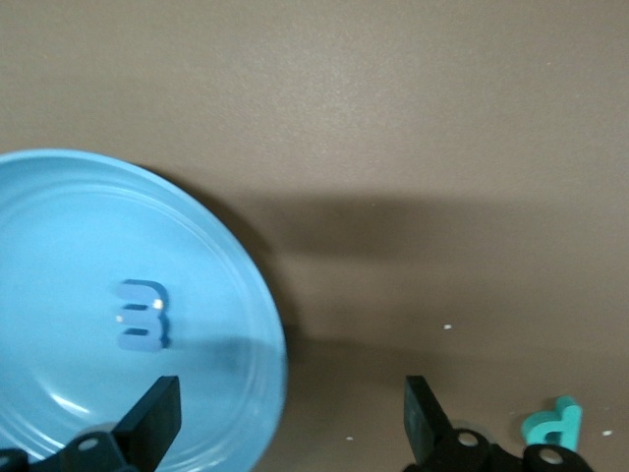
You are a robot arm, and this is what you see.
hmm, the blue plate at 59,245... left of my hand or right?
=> Left
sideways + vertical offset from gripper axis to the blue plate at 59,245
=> Left 121 millimeters and up 57 millimeters
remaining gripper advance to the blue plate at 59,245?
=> 33 millimeters
